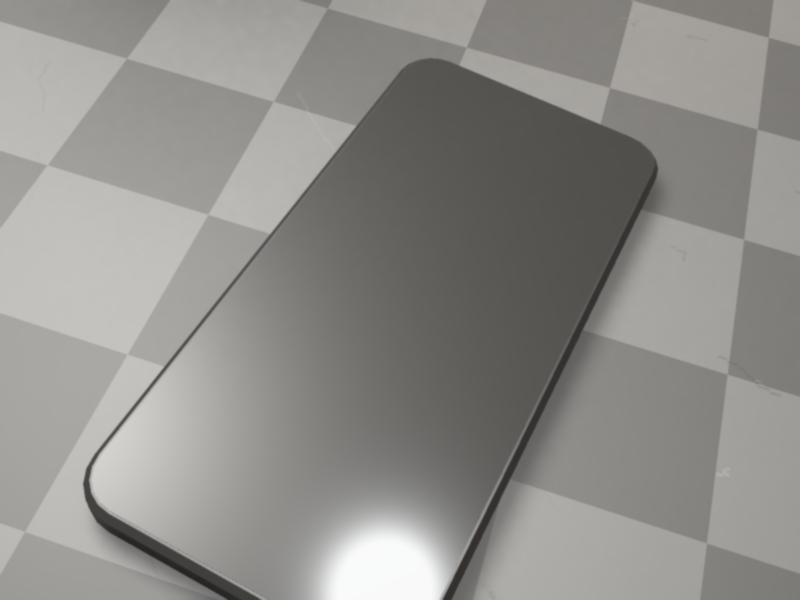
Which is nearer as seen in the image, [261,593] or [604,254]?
[261,593]

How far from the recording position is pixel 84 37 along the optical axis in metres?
0.276

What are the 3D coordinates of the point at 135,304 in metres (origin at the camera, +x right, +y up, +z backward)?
(-0.062, -0.001, -0.225)

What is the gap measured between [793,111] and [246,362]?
184 millimetres

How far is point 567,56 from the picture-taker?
292 millimetres

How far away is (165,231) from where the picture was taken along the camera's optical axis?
0.239 metres

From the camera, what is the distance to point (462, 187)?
0.806 ft

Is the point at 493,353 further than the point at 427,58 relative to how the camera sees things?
No

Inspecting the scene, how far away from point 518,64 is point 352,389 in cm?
12.9

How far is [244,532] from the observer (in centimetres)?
18.7

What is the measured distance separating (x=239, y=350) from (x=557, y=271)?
0.258 feet

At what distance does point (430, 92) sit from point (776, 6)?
13.3cm

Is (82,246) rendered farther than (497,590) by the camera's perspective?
Yes

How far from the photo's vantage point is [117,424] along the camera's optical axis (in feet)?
0.679

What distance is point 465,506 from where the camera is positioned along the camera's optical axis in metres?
0.195

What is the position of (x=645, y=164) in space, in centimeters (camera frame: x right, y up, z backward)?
(6.6, 3.6, -25.7)

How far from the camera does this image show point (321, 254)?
0.750 ft
